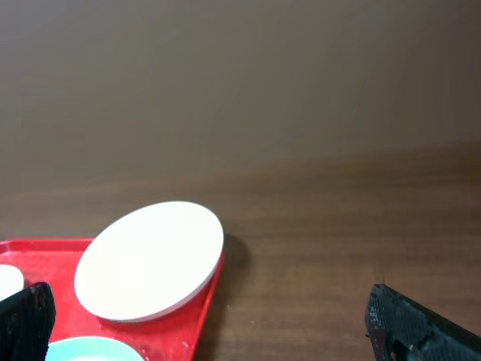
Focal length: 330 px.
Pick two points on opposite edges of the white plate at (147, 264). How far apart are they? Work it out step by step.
True span ~ 17.6 cm
Opposite edges: (78, 298), (220, 227)
Span in pixels = sqrt((220 - 78)**2 + (298 - 227)**2) = 159 px
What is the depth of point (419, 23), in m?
0.468
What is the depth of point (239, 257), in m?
0.398
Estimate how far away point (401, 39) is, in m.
0.481
